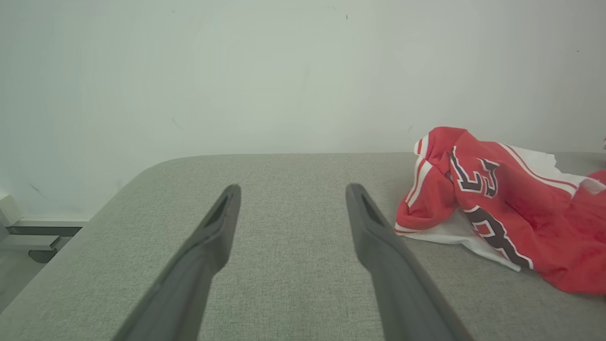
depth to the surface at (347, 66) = 58.1 cm
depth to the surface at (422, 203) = 26.6 cm
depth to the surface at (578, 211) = 26.3 cm
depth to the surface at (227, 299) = 22.8 cm
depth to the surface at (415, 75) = 60.1 cm
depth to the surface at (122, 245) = 28.7 cm
